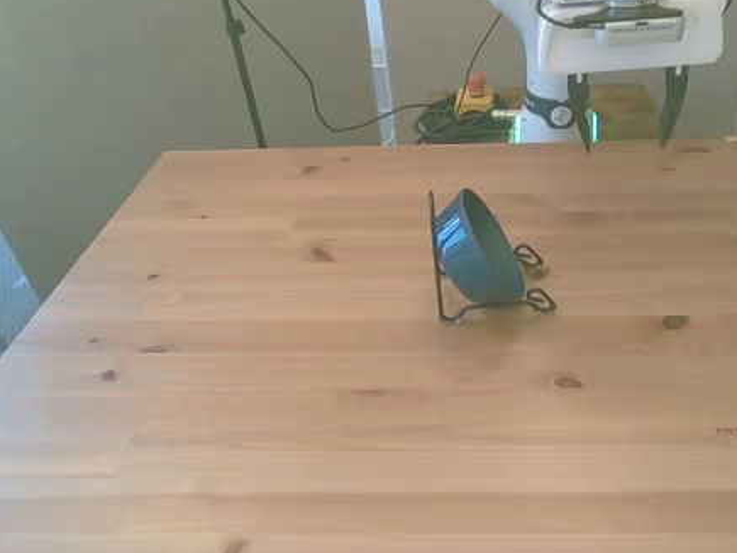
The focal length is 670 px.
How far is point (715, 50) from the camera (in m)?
0.70
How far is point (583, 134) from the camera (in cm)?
76.4
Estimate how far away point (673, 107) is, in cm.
74.4
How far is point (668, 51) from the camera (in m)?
0.71
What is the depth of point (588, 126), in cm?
75.9
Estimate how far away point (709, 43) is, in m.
0.70
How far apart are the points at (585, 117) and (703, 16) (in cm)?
16.1
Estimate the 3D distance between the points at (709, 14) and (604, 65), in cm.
11.6
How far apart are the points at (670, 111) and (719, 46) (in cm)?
8.5
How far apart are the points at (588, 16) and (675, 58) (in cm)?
10.8
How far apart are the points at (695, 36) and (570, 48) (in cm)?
13.1
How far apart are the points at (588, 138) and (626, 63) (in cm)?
9.6
